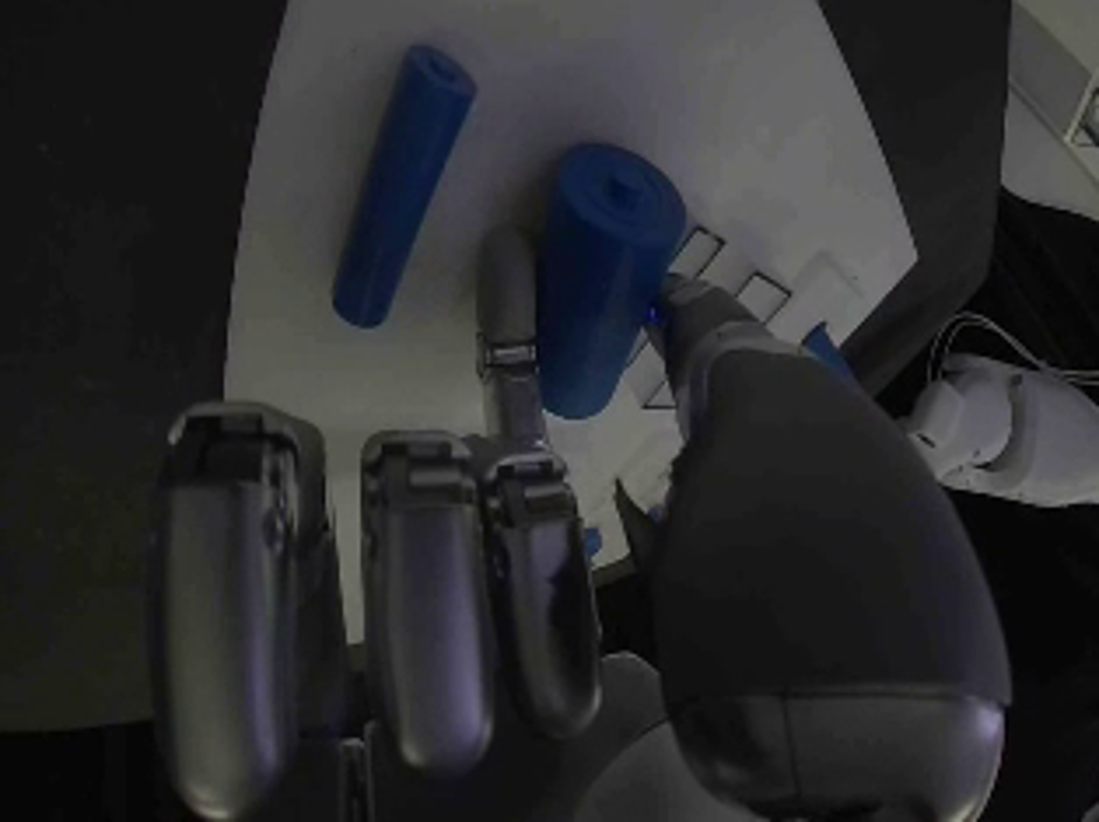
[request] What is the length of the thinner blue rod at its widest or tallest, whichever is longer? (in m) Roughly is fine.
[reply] I'd say 0.05m.
